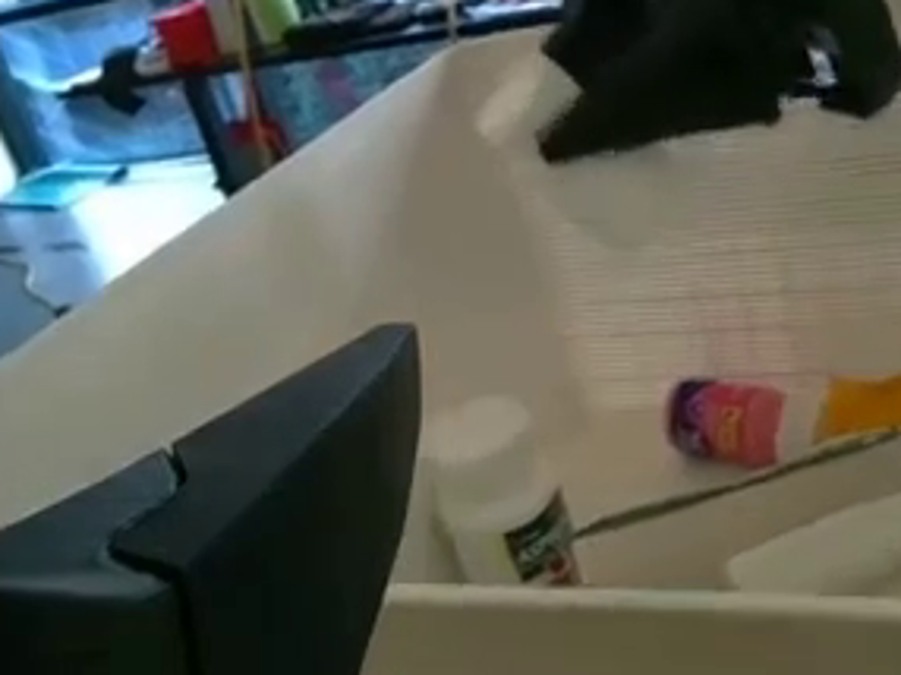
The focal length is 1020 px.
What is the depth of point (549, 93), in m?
0.498
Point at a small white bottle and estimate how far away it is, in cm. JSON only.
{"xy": [496, 490], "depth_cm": 35.5}
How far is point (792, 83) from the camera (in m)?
0.349
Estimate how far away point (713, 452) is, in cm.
46.5
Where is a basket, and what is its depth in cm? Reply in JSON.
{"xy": [792, 253], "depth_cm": 48.3}
